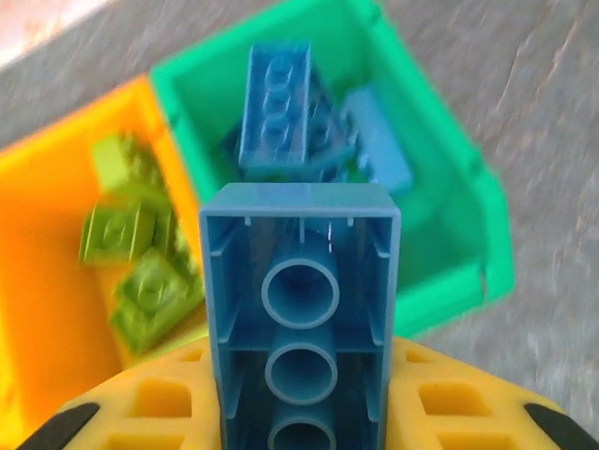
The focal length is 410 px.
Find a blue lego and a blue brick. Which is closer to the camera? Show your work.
Blue lego: at (301, 256), depth ≈ 6.4 cm
Blue brick: at (274, 137), depth ≈ 20.0 cm
Compare the depths: 6.4 < 20.0
Answer: blue lego
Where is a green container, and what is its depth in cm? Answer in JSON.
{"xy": [468, 212], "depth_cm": 18.9}
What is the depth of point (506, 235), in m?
0.18
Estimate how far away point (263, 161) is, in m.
0.20
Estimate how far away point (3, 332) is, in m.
0.19
